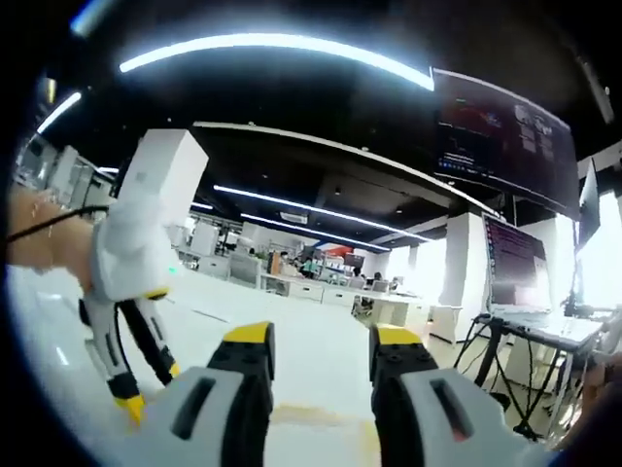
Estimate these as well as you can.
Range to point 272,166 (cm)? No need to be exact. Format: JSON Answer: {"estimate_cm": 370}
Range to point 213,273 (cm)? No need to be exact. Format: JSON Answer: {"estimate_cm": 216}
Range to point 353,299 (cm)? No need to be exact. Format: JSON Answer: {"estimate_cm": 239}
